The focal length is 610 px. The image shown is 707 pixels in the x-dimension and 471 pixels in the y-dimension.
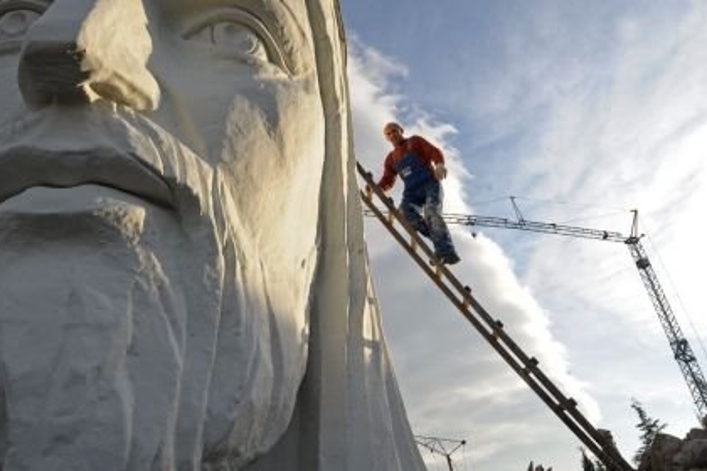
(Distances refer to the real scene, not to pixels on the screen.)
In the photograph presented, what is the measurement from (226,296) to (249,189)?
34cm

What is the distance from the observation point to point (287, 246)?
1673 mm

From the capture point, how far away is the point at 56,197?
3.63ft

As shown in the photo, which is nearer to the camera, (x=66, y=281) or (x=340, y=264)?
(x=66, y=281)

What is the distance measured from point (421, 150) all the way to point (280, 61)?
4.66 metres

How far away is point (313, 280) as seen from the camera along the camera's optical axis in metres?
1.91

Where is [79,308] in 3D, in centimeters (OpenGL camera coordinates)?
(-47, -12, -104)

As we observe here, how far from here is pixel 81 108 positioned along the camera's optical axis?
47.3 inches

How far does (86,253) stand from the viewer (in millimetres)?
1099

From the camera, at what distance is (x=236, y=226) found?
1.40m

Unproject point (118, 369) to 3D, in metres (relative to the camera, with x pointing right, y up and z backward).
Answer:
(-0.39, -0.22, -1.04)

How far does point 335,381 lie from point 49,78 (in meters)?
1.08

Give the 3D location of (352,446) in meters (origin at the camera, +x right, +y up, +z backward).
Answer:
(-0.01, -0.55, -1.67)

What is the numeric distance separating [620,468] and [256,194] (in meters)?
4.79

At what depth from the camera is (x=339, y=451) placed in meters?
1.65

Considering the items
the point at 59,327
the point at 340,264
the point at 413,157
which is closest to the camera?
the point at 59,327

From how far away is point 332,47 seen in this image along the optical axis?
2.05 meters

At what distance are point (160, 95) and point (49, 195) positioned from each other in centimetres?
43

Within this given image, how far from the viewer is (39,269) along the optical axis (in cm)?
107

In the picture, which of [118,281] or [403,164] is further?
[403,164]

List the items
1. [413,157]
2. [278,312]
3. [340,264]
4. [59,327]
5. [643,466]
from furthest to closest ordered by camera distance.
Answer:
[643,466] → [413,157] → [340,264] → [278,312] → [59,327]

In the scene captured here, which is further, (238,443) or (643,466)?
(643,466)

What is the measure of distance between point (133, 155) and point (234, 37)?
65 cm
